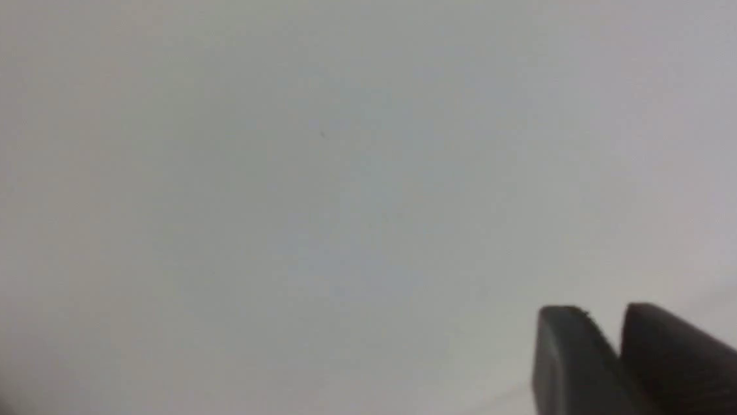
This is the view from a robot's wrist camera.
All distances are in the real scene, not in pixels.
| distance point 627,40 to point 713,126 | 0.10 metres |
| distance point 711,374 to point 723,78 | 0.46 metres |
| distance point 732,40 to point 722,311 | 0.24 metres |
